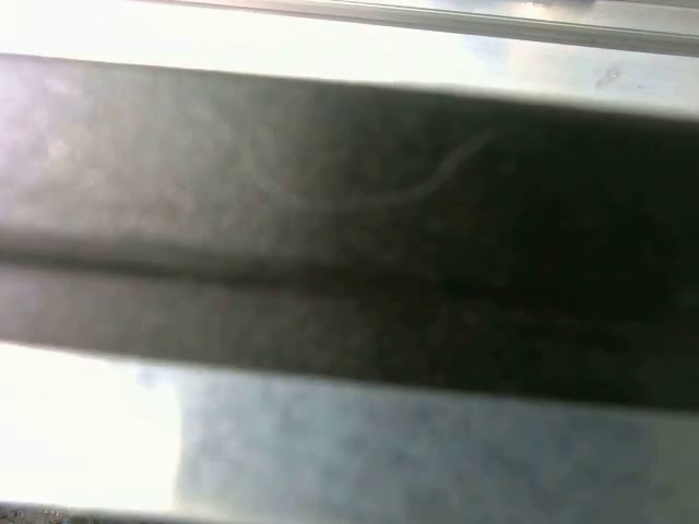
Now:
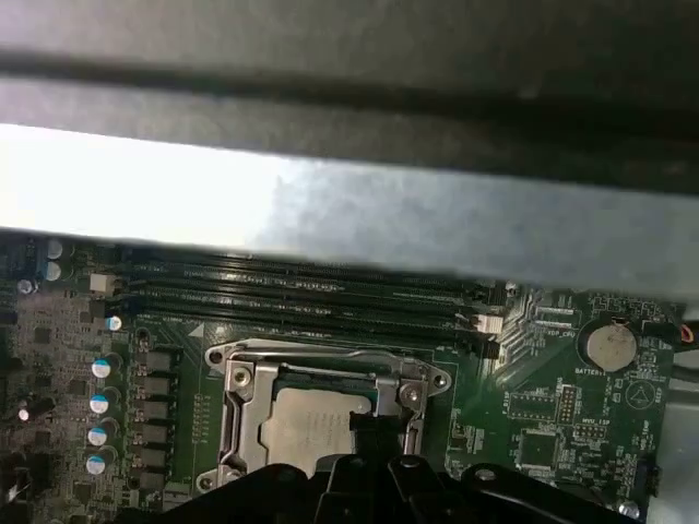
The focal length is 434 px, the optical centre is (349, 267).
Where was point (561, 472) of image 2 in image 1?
out of view
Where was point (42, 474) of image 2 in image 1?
out of view
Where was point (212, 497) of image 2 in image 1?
out of view
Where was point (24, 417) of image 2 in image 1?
out of view
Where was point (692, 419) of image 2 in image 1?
out of view
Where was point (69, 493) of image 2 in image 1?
out of view
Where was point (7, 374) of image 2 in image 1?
out of view
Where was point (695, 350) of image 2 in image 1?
out of view
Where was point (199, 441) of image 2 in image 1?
out of view
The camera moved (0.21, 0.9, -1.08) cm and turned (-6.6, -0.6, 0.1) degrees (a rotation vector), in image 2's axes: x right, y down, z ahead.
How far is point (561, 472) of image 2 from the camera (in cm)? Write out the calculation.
Match in image 1: out of view, so can't triangulate
Depth ≈ 18.5 cm
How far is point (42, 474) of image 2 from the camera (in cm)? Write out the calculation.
Match in image 1: out of view, so can't triangulate
Depth ≈ 18.6 cm
